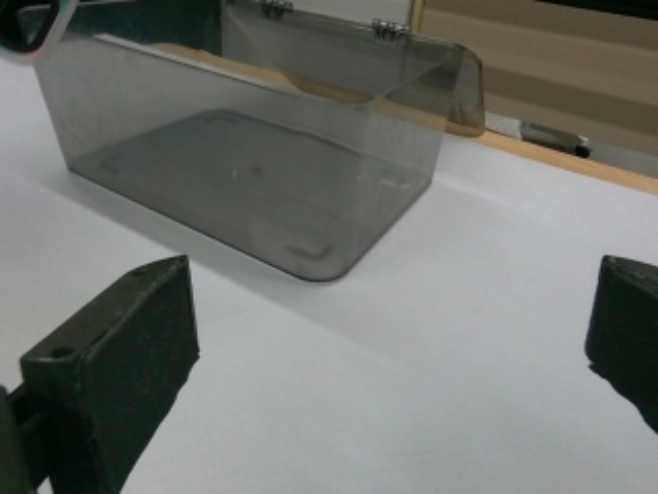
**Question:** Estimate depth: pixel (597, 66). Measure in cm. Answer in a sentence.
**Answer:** Pixel (597, 66) appears at a camera distance of 116.7 cm.

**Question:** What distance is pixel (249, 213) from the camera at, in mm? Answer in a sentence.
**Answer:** From the lens, pixel (249, 213) is about 234 mm away.

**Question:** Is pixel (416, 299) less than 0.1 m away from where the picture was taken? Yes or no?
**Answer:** No

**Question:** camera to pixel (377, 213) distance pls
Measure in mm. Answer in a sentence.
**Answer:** The depth of pixel (377, 213) is 249 mm.

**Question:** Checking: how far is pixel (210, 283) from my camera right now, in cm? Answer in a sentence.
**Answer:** In camera coordinates, pixel (210, 283) has a depth of 23.4 cm.

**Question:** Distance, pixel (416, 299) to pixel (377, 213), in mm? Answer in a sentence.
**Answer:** A straight line from pixel (416, 299) to pixel (377, 213) would be 52 mm long.

